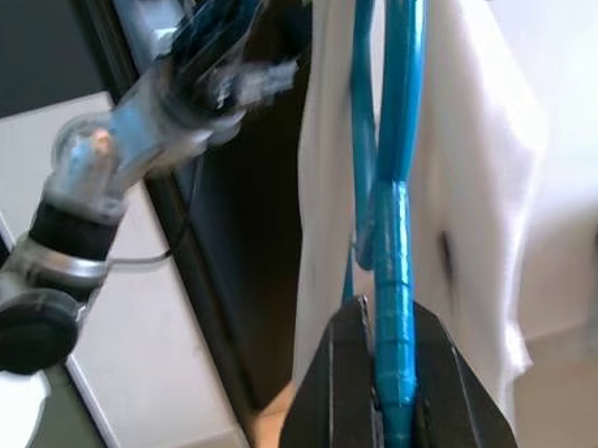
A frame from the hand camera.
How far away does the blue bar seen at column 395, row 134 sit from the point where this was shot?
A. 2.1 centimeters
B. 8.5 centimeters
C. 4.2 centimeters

B

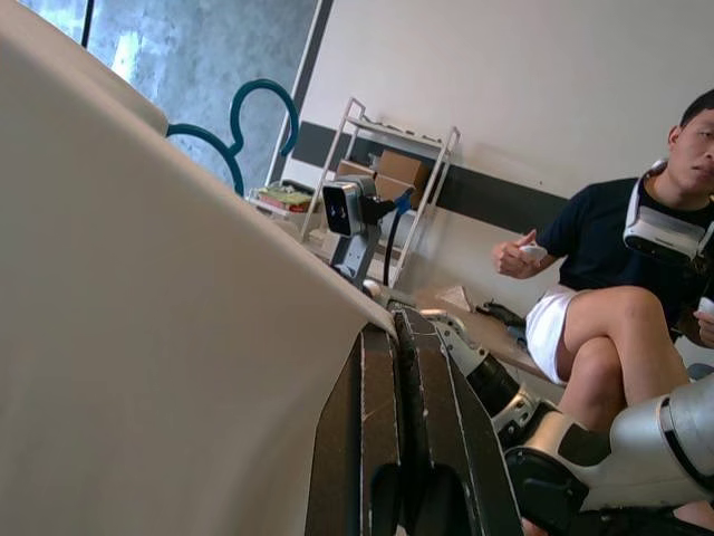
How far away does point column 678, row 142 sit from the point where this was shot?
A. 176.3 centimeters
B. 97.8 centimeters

B

